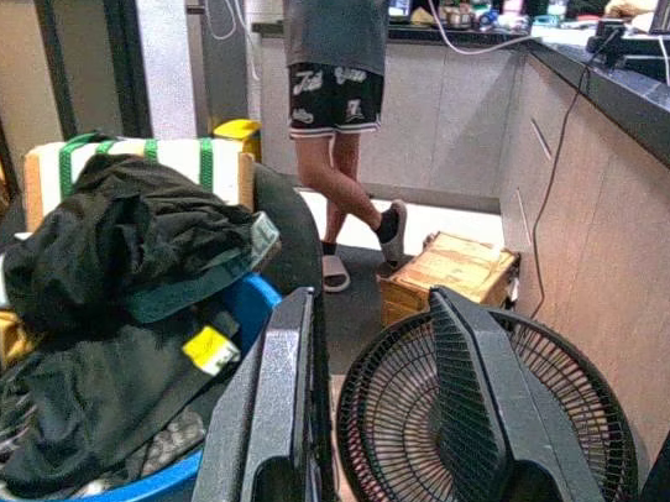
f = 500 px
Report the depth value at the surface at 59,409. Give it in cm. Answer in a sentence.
From the viewpoint of this photo, the surface at 59,409 is 40.2 cm away.

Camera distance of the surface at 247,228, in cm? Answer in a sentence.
The estimated depth of the surface at 247,228 from the camera is 49.1 cm.

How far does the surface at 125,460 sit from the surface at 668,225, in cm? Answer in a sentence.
The estimated distance from the surface at 125,460 to the surface at 668,225 is 59.4 cm.

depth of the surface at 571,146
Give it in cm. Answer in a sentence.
As far as I can tell, the surface at 571,146 is 99.1 cm from the camera.

